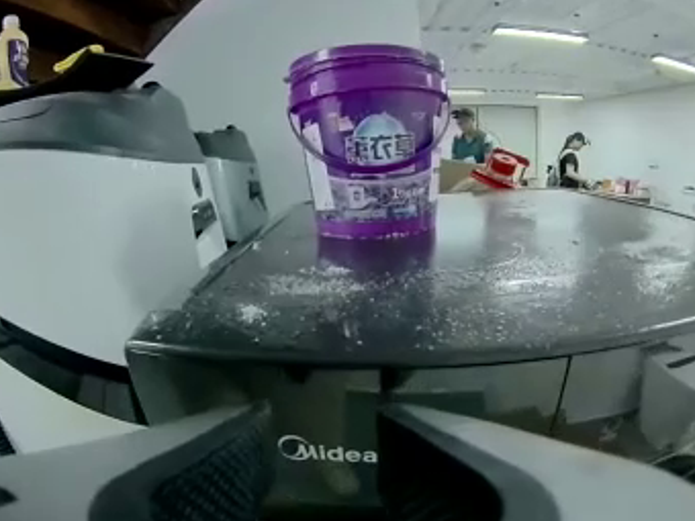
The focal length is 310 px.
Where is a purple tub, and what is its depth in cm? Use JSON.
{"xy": [368, 107], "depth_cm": 25.5}
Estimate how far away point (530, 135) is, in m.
5.399
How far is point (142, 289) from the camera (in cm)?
36.2
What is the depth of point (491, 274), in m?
0.185
